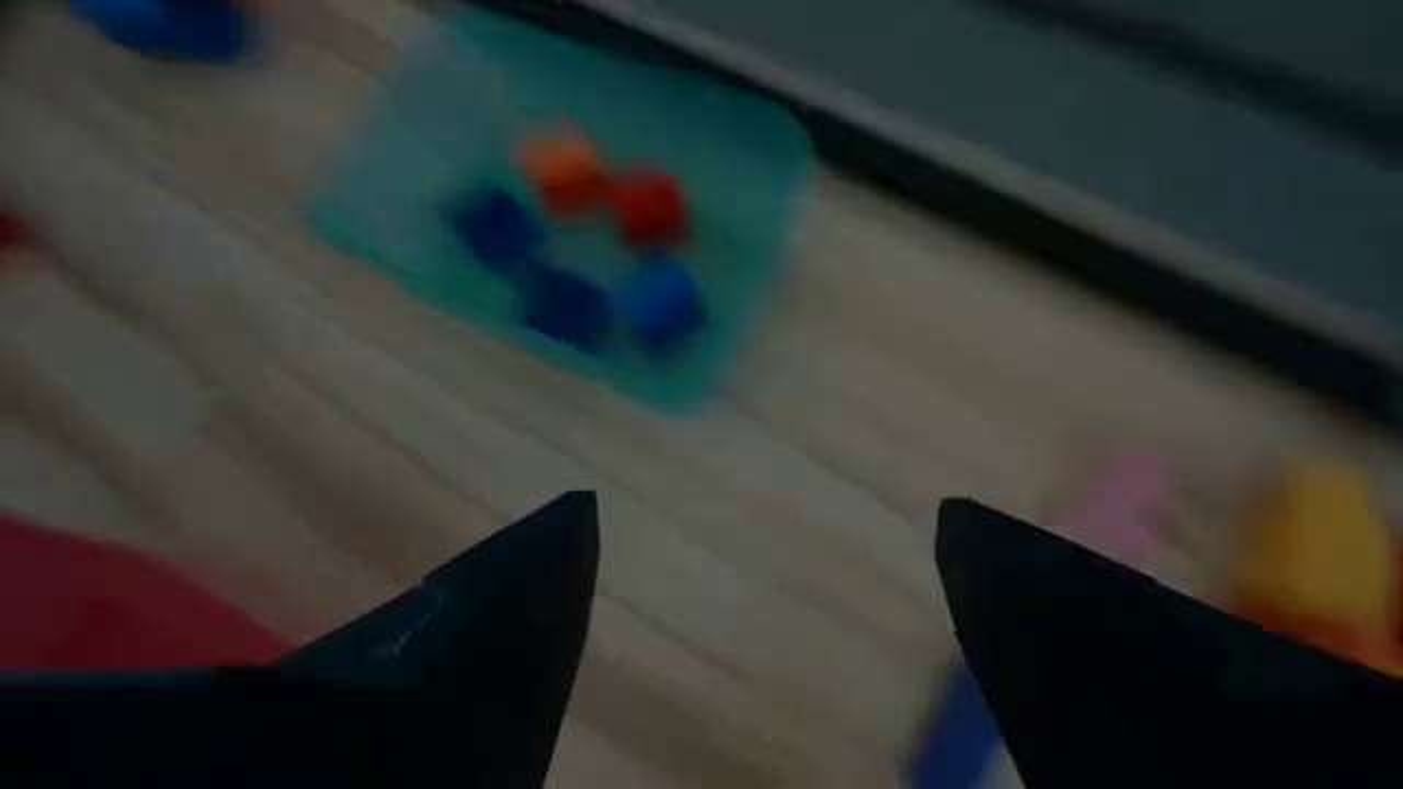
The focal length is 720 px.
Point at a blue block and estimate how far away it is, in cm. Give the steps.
Location: (660, 299)
Endpoints: (632, 276), (690, 333)
Span in the image = √((690 − 632)² + (333 − 276)²) = 81 px
Actual span ≈ 3.6 cm
Distance = focal length × actual span ÷ span in the image = 720 × 3.6 ÷ 81 = 32.0 cm
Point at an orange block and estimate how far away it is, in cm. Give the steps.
Location: (557, 156)
Endpoints: (546, 134), (583, 208)
Span in the image = √((583 − 546)² + (208 − 134)²) = 83 px
Actual span ≈ 3.8 cm
Distance = focal length × actual span ÷ span in the image = 720 × 3.8 ÷ 83 = 33.0 cm
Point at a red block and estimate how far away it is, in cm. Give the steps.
Location: (649, 204)
Endpoints: (644, 174), (654, 246)
Span in the image = √((654 − 644)² + (246 − 174)²) = 73 px
Actual span ≈ 3.3 cm
Distance = focal length × actual span ÷ span in the image = 720 × 3.3 ÷ 73 = 32.5 cm
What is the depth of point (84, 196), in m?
0.389
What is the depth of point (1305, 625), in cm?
25.6
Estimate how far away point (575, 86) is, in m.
0.328
